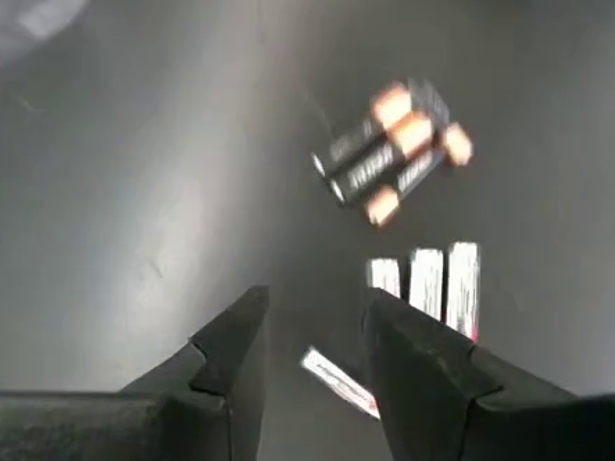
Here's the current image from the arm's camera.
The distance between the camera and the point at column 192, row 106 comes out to 20.4cm.
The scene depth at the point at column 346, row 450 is 19.4cm.
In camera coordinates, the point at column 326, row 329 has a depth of 19.8cm.
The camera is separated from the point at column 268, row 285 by 19.9cm.
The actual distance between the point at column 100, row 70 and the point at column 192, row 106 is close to 4.7cm.
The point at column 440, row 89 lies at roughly 21.1cm from the camera.
